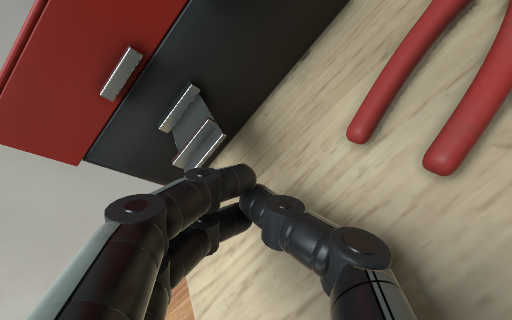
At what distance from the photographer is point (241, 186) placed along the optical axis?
0.361 feet

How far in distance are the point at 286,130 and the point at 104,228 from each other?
13.9 cm

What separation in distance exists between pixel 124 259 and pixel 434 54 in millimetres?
168

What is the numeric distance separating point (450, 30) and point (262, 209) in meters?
0.140

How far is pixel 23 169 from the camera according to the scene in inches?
16.71

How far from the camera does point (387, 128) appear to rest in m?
0.129

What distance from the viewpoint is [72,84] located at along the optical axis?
0.139 metres

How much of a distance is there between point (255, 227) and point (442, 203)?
0.350ft

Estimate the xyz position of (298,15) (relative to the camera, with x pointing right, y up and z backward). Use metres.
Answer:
(0.031, 0.106, -0.171)

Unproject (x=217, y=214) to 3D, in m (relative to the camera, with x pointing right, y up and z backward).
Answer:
(-0.019, -0.027, -0.114)

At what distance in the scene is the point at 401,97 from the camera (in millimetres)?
130

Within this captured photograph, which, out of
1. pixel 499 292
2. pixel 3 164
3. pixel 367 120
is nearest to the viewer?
pixel 499 292

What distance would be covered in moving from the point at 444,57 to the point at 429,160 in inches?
2.52

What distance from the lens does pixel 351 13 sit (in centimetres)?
17.9

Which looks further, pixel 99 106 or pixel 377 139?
pixel 99 106

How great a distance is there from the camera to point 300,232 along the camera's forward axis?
0.089m

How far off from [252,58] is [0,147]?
48.0cm

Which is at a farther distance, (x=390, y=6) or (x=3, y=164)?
(x=3, y=164)

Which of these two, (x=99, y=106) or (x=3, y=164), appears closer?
(x=99, y=106)

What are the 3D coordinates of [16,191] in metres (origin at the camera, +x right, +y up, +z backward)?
(-0.457, -0.060, -0.443)

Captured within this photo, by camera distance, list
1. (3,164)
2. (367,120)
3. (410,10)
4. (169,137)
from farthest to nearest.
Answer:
(3,164), (169,137), (410,10), (367,120)

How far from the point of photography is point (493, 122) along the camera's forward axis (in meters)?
0.101

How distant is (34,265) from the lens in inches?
22.15
